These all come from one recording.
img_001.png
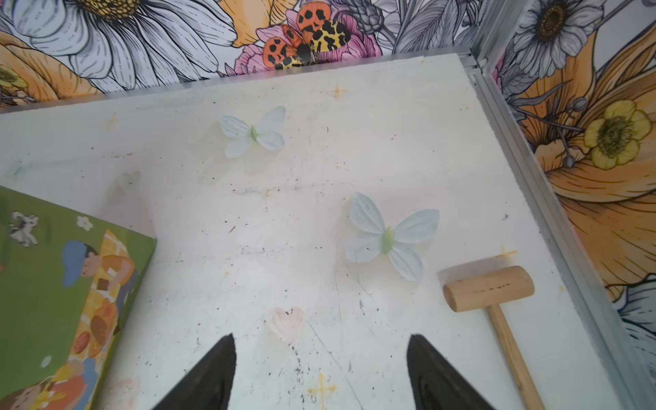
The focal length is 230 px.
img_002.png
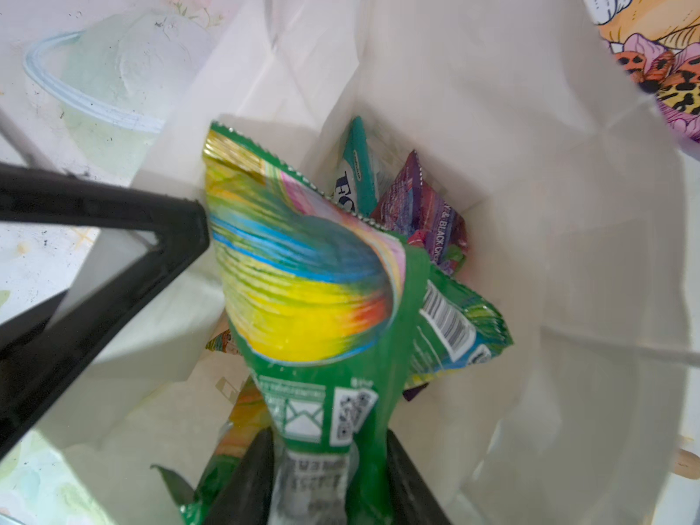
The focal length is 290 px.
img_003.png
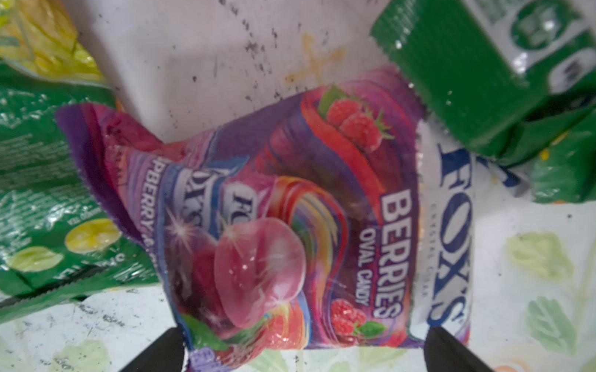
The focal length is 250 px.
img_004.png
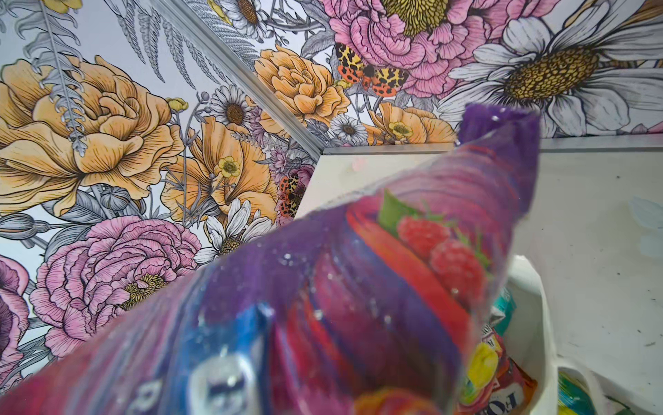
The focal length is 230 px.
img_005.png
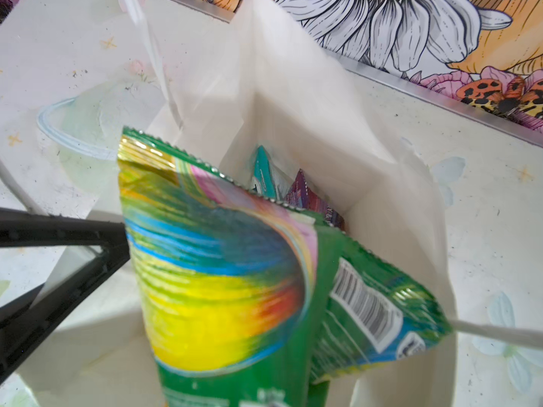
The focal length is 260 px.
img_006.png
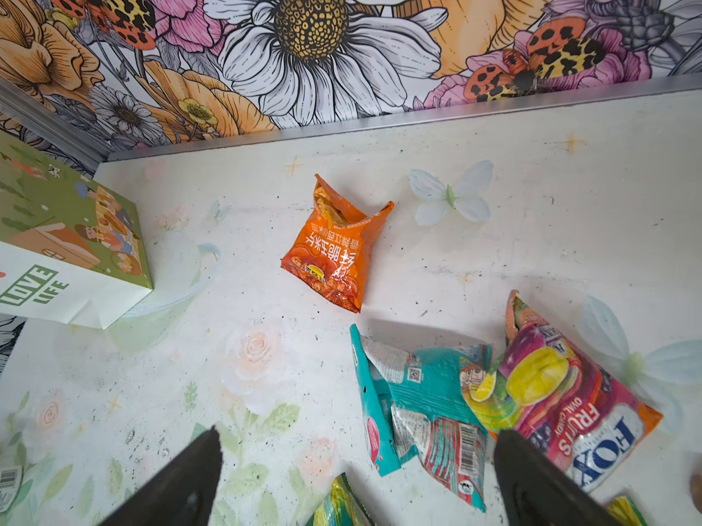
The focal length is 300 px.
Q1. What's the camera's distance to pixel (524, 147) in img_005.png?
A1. Roughly 0.449 metres.

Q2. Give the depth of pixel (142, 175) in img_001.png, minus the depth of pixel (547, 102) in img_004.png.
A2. -0.057 metres.

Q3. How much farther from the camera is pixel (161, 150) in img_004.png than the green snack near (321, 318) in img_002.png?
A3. 0.493 metres.

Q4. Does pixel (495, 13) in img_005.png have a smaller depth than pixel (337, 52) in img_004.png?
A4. Yes.

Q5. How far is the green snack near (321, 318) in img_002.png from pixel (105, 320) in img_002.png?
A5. Roughly 0.057 metres.

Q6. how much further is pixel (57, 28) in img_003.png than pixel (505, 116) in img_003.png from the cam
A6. Roughly 0.021 metres.

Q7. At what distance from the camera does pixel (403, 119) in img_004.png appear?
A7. Roughly 0.564 metres.

